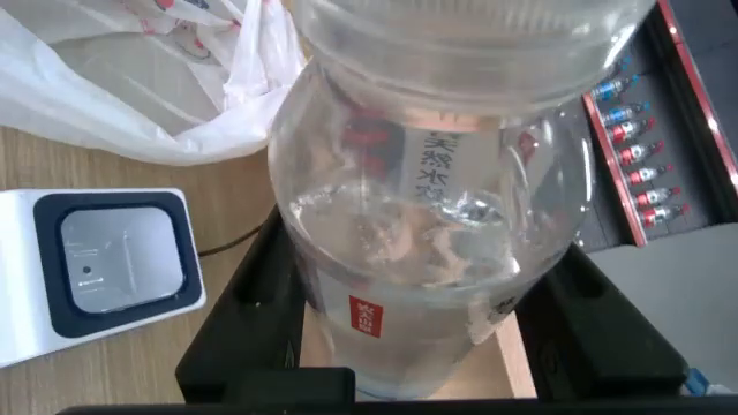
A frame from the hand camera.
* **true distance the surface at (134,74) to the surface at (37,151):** 12.2 cm.
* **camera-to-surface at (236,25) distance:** 40.6 cm.
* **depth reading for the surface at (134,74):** 35.2 cm.
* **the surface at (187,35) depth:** 41.0 cm.
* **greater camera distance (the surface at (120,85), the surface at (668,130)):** The surface at (668,130).
